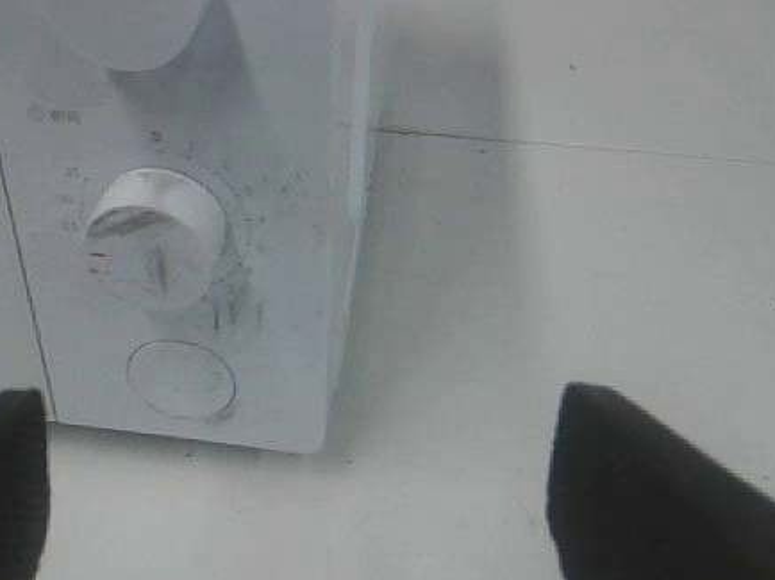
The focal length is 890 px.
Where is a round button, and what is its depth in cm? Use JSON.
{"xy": [181, 379], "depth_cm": 28.6}
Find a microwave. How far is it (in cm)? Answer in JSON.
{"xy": [50, 66], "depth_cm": 22.7}
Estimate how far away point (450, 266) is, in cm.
41.1
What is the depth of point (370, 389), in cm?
34.7
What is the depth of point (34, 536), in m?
0.114
